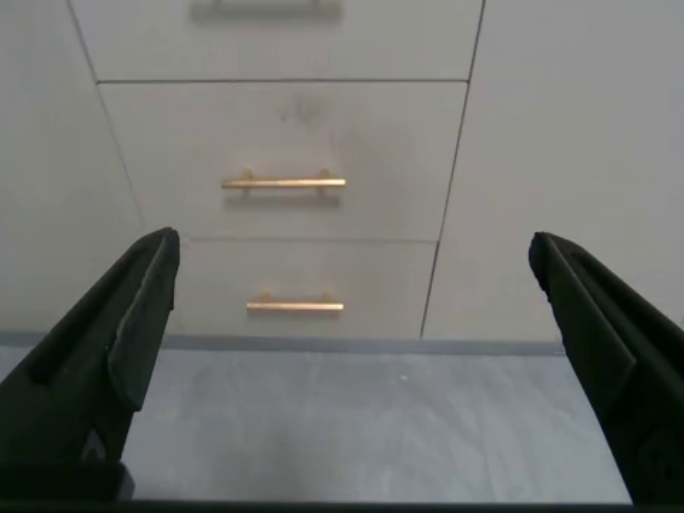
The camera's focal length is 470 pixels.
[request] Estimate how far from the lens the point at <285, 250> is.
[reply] 72.4 cm
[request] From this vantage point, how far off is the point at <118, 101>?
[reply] 54.9 cm
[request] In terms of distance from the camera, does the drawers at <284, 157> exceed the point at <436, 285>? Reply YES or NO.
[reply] NO
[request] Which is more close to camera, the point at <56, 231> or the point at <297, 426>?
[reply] the point at <56, 231>
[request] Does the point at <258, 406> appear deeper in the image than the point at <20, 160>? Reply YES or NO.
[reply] YES
